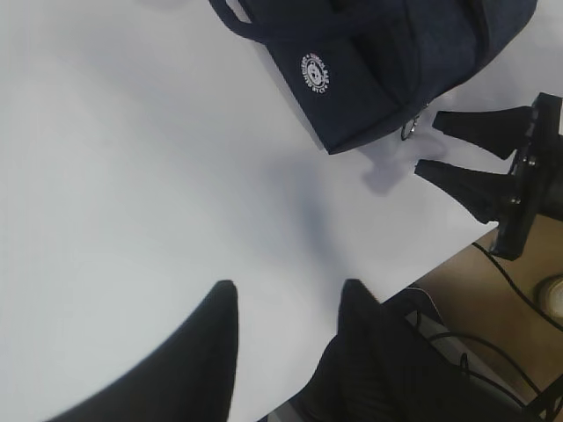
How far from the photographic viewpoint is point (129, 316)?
391 mm

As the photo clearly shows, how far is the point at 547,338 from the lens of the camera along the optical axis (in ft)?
4.622

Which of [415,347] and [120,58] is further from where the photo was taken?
[120,58]

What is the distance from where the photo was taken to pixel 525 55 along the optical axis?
0.502 metres

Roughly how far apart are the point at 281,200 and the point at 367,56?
163 mm

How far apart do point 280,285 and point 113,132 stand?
213 mm

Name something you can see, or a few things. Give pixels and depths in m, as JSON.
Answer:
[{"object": "small round white badge", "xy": [316, 71], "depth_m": 0.364}]

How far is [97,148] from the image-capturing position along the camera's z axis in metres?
0.398

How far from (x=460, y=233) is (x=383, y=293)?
0.109 meters

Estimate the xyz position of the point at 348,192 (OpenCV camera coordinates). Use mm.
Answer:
(69, -4, 444)

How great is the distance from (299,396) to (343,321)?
355mm

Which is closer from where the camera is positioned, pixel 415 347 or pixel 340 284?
pixel 415 347

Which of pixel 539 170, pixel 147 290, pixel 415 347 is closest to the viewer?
pixel 415 347

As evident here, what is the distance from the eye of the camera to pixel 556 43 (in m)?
0.512

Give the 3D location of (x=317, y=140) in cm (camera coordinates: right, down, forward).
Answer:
(3.6, -5.8, 44.2)

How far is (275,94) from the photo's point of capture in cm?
43.8

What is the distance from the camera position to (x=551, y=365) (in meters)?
1.403

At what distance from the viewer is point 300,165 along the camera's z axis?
43.6cm
